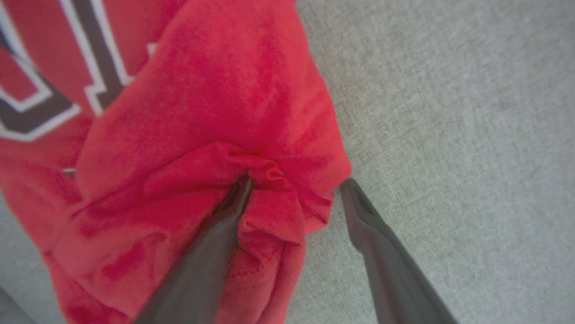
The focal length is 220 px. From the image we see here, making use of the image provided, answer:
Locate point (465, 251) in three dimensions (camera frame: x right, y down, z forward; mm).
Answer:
(87, 45, 107)

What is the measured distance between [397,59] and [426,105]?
2.2 cm

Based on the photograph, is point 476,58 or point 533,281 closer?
point 476,58

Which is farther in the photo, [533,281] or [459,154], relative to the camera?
[533,281]

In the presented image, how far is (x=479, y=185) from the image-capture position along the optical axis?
99 millimetres

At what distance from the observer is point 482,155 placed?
0.314 ft

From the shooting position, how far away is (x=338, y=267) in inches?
4.31

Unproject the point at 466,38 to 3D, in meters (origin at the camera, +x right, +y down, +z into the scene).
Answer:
(0.069, -0.048, 0.084)

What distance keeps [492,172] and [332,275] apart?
0.088 metres

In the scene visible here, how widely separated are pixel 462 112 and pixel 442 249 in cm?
6.5

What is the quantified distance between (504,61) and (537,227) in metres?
0.087

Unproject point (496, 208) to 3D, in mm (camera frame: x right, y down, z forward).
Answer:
(99, 23, 103)

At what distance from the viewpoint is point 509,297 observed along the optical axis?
0.118m

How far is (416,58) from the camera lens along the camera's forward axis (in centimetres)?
8.4

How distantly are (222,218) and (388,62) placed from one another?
0.084 metres

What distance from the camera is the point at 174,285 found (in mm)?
57

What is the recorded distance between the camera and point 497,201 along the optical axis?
4.01 inches

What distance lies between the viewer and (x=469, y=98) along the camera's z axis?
0.089 meters

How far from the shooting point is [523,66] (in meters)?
0.089

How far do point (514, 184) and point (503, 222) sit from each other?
0.063 ft

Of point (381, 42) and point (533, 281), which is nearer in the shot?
point (381, 42)
